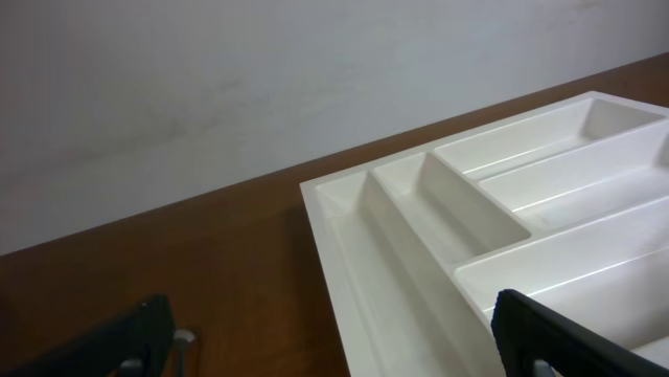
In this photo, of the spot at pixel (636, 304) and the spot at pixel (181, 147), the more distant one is the spot at pixel (181, 147).
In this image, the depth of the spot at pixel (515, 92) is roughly 653mm.
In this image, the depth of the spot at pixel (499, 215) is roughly 313mm.
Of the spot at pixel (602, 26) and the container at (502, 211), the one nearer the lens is the container at (502, 211).
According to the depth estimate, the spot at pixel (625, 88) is 584mm from the camera.
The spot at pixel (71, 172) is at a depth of 547mm.
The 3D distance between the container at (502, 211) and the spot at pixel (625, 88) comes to 487mm.
